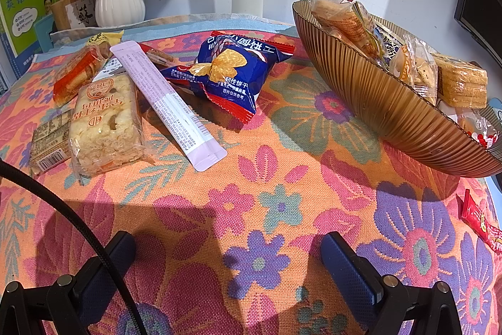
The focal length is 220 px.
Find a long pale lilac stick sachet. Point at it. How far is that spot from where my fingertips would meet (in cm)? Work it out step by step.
Where the fingertips would meet: at (227, 230), depth ≈ 12.9 cm
Long pale lilac stick sachet: at (165, 103), depth ≈ 14.5 cm
Forward = object depth − fingertip depth = 14.5 − 12.9 = 1.6 cm
Right of the fingertips ≈ -4.3 cm
Down from the fingertips ≈ -8.3 cm
Straight-line distance = √(forward² + right² + down²) = √(1.6² + (-4.3)² + (-8.3)²) = 9.5 cm
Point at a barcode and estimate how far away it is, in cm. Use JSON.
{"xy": [51, 159], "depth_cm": 13.4}
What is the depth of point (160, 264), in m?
0.103
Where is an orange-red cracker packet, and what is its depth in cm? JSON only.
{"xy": [76, 76], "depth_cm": 18.1}
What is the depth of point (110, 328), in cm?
7.9
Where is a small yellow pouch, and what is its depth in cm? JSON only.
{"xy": [103, 38], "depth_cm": 22.8}
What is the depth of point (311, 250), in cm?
10.6
